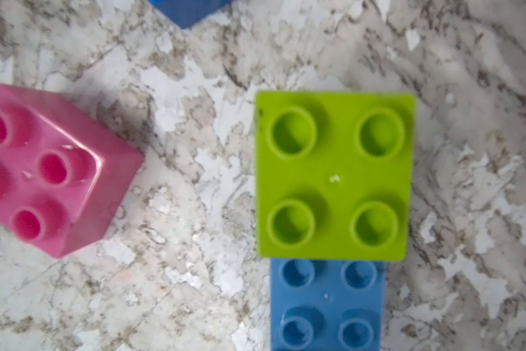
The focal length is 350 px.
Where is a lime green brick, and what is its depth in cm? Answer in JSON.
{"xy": [331, 140], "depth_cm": 6.9}
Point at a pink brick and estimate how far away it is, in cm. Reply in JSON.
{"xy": [48, 170], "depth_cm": 8.7}
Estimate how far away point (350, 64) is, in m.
0.10
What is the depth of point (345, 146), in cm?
6.9
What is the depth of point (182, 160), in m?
0.11
